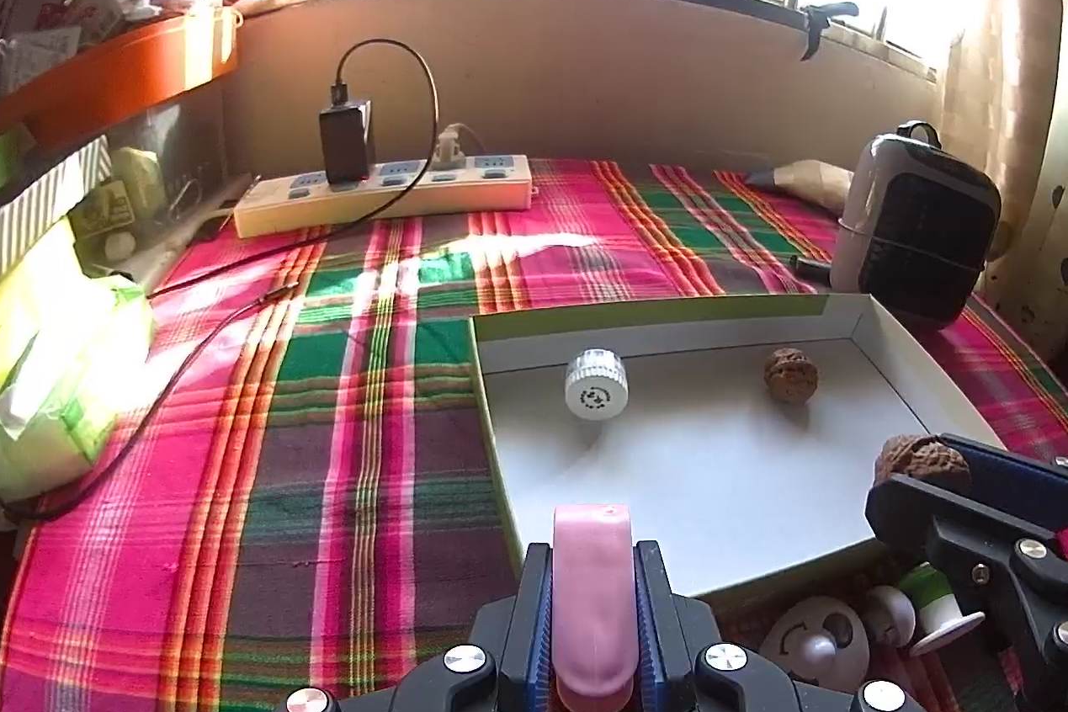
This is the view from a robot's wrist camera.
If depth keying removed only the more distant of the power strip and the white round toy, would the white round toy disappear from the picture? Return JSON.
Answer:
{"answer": "no"}
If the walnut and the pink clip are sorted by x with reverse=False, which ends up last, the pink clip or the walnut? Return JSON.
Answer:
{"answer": "the walnut"}
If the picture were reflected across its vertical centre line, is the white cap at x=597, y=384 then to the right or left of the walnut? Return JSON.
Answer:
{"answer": "right"}
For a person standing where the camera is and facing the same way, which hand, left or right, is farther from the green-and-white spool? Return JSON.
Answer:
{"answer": "left"}
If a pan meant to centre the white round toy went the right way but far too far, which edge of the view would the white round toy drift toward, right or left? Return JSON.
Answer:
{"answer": "left"}
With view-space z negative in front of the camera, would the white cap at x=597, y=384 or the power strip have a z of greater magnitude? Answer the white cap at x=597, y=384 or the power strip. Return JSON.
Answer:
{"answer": "the power strip"}
